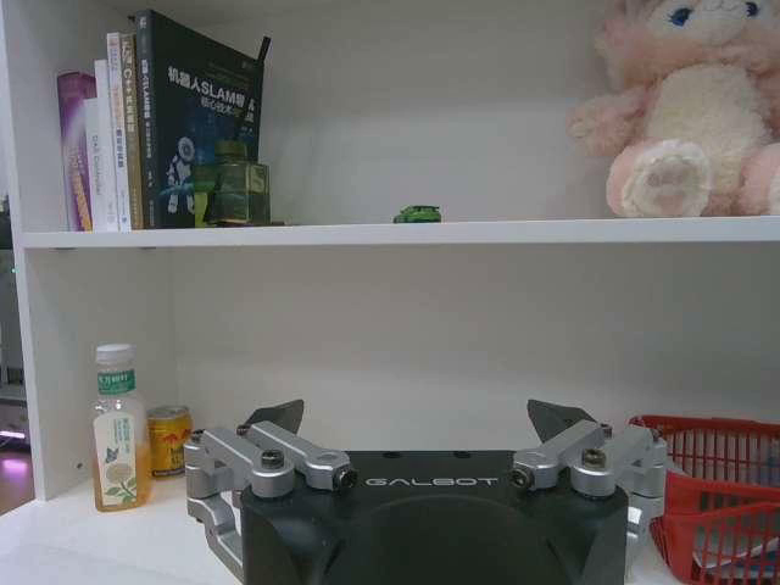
The longest visible dimension of the drink bottle is 20.6 centimetres.
